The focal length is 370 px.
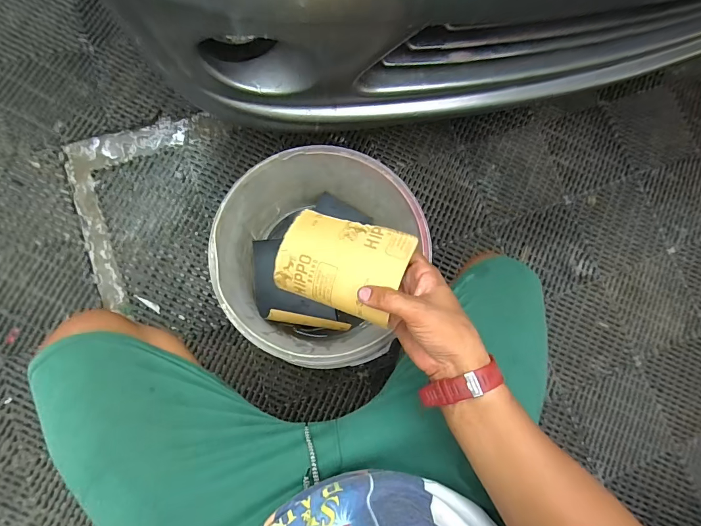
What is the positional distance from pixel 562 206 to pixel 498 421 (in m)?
0.725

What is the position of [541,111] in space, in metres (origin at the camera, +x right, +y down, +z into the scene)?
(0.473, -0.375, 0.913)

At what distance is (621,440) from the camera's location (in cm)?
83.2

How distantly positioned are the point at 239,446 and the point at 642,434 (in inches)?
35.92

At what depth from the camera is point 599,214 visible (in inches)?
35.20

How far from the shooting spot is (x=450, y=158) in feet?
2.869

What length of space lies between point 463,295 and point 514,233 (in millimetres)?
419

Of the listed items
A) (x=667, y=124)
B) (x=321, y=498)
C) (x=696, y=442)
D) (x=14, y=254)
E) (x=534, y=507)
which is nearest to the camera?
(x=534, y=507)

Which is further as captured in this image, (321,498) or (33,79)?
(33,79)

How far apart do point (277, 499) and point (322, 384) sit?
37.6 centimetres

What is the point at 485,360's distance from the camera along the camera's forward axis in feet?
1.137

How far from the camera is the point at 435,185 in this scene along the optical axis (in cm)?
85.8

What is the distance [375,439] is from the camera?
44.5 centimetres

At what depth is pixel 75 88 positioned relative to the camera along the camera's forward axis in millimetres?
813

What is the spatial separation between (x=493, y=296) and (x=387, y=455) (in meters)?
0.247

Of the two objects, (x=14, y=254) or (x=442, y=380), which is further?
(x=14, y=254)

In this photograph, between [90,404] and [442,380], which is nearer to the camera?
[442,380]

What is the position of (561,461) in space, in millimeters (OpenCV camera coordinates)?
(185, 175, 325)

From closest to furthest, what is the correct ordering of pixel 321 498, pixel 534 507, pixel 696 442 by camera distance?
pixel 534 507, pixel 321 498, pixel 696 442

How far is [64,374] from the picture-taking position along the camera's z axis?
0.396 meters

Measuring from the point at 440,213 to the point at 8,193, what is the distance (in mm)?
929

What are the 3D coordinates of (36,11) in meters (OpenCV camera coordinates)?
(-0.702, -0.563, 0.825)

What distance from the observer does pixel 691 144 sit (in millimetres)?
972
